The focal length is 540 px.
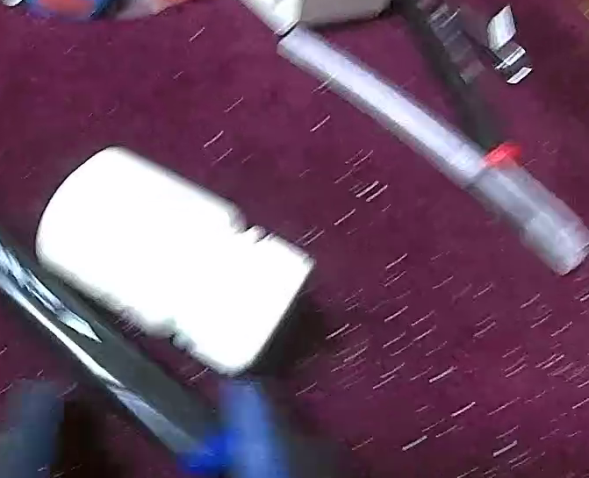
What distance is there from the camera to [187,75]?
0.656 ft

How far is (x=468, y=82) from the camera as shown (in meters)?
0.21

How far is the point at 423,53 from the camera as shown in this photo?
0.771ft

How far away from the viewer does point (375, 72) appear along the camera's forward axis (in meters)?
0.22

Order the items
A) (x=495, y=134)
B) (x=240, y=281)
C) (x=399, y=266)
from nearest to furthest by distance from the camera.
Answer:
(x=240, y=281) < (x=399, y=266) < (x=495, y=134)

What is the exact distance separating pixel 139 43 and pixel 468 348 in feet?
0.56

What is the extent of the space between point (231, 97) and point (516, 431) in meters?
0.15

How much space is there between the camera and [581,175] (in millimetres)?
208

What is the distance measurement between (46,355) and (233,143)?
9.5 centimetres

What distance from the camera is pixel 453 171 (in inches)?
7.64

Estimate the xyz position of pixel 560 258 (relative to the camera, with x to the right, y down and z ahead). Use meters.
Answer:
(0.099, 0.006, 0.180)

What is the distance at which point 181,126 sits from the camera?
0.18 meters

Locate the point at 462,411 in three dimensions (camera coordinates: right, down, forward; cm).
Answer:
(5.0, 4.7, 14.4)

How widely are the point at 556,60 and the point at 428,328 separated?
178 millimetres

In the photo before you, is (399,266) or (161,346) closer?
(161,346)

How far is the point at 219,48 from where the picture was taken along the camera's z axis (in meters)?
0.21

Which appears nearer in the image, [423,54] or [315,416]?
[315,416]
